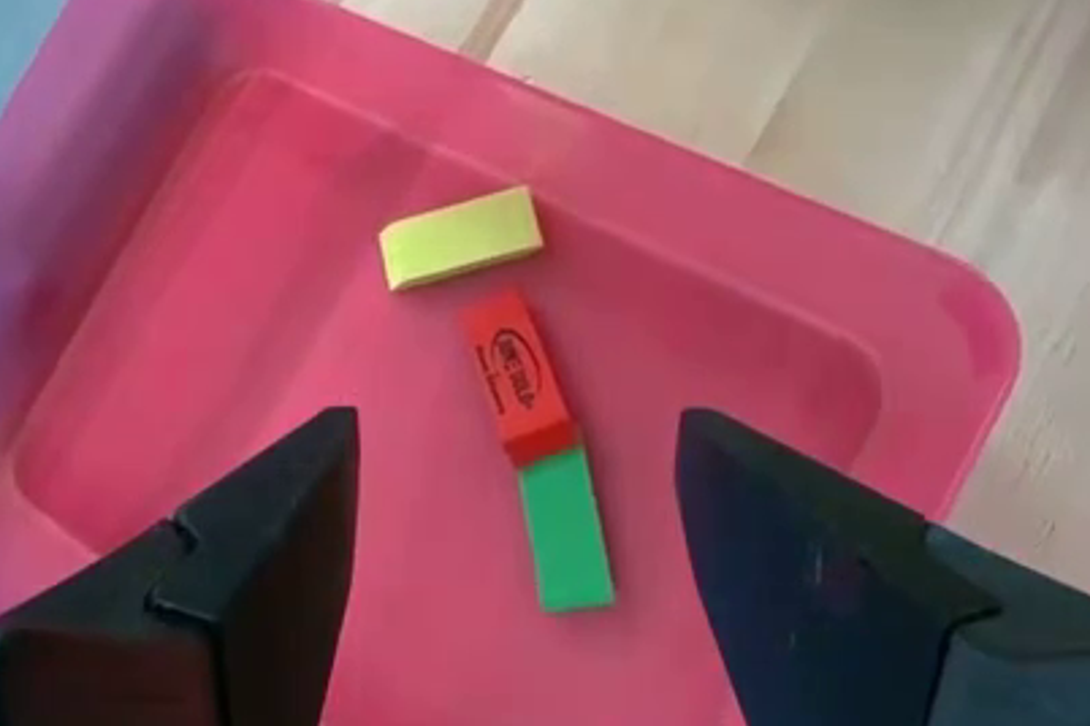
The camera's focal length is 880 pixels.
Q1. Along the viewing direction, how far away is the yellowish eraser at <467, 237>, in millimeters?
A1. 267

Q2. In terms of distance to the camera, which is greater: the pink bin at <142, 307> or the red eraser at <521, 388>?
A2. pink bin

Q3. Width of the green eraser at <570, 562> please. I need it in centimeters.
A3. 1.9

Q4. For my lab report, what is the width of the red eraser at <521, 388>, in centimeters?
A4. 1.9

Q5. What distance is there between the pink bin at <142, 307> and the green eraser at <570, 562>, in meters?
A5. 0.166

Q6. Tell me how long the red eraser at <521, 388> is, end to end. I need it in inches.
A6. 1.9

